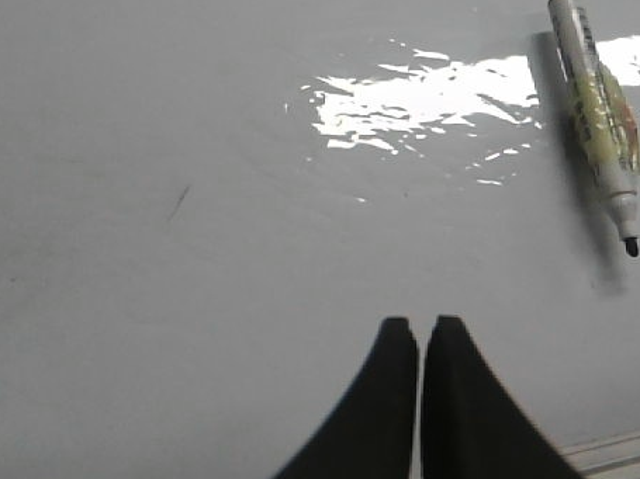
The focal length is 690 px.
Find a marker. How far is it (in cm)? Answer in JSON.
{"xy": [599, 113], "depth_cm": 29.1}
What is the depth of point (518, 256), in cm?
27.4
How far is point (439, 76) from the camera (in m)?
0.302
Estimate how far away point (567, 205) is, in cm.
28.5
